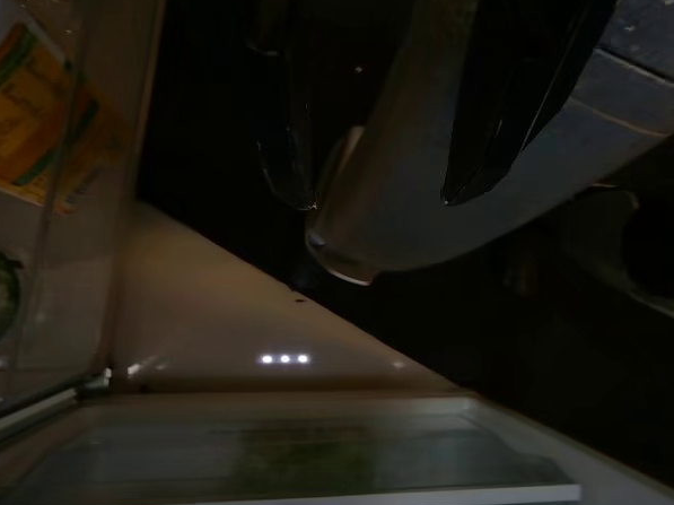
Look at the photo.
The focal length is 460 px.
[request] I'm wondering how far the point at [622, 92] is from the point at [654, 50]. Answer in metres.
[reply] Roughly 0.010 metres.
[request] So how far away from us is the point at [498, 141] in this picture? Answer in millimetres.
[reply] Depth: 82 millimetres.
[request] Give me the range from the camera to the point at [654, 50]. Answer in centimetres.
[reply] It's roughly 8.8 centimetres from the lens.
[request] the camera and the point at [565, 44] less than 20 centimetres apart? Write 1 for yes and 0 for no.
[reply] 1
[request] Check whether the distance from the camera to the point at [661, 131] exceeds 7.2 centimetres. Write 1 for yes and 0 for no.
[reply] 1
